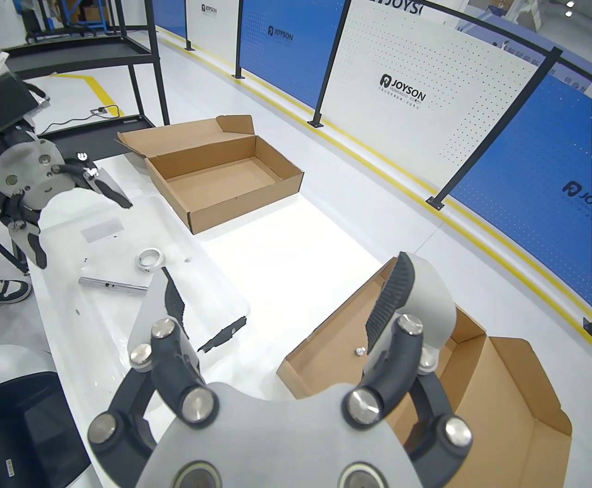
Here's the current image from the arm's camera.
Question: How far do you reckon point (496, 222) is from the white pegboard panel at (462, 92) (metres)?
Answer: 0.88

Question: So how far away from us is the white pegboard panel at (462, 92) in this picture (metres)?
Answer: 1.25

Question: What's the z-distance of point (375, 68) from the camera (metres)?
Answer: 1.51

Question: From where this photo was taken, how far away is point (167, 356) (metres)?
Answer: 0.07

